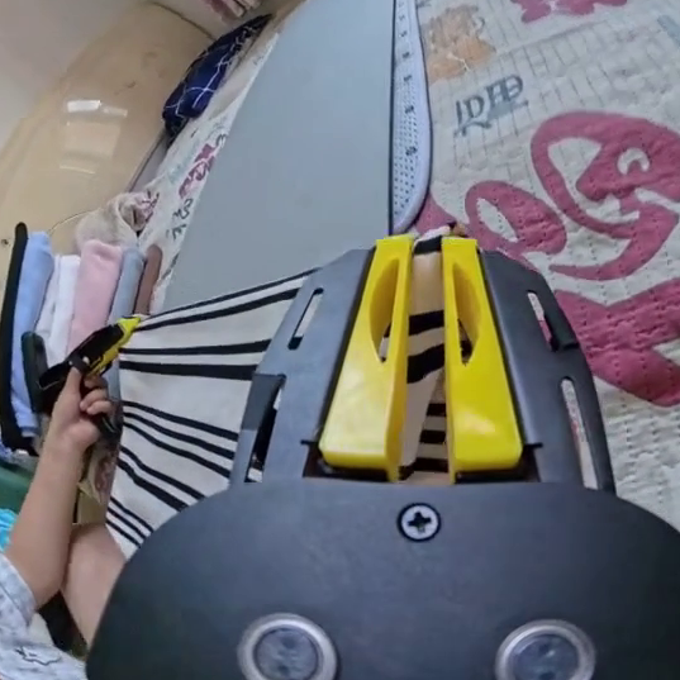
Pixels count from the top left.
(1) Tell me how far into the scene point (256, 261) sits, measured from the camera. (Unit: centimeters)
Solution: Looks like 65.1 cm.
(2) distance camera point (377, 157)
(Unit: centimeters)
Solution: 50.1 cm from the camera.
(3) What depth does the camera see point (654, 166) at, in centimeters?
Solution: Its depth is about 23.3 cm.
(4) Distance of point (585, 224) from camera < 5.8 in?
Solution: no
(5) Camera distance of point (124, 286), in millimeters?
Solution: 1106 mm.
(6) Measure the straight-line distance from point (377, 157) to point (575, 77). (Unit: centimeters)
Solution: 32.0 cm or so.
